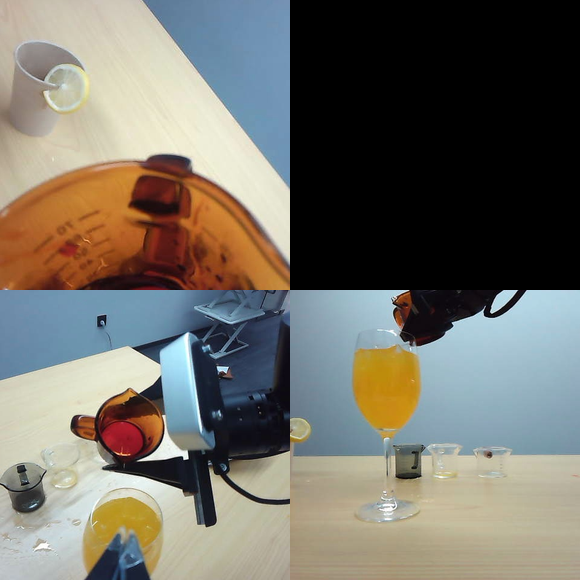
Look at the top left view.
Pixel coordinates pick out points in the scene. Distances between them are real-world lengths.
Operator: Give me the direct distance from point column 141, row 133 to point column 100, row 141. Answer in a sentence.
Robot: distance from point column 141, row 133 to point column 100, row 141 is roughly 3.0 in
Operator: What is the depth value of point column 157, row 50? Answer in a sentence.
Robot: Point column 157, row 50 lies at roughly 28.3 in from the camera.
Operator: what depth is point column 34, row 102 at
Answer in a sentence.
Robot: The estimated depth of point column 34, row 102 from the camera is 14.7 in.
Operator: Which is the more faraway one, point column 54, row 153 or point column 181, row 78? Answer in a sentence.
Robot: Seen from the camera, of point column 54, row 153 and point column 181, row 78 the further one is point column 181, row 78.
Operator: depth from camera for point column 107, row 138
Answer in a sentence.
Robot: The depth at point column 107, row 138 is 18.7 in.
